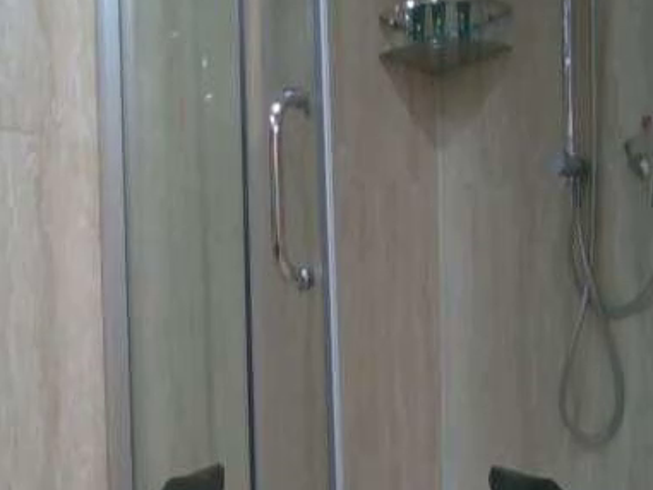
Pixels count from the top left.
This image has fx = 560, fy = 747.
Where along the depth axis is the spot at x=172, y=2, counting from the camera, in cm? Around 79 cm
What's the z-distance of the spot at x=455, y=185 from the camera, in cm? Around 144 cm
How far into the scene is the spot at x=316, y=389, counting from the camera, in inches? Around 22 in
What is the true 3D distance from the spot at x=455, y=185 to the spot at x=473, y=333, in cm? Around 29 cm
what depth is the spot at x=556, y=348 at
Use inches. Around 48 in
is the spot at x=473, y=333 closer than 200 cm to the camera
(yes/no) Yes
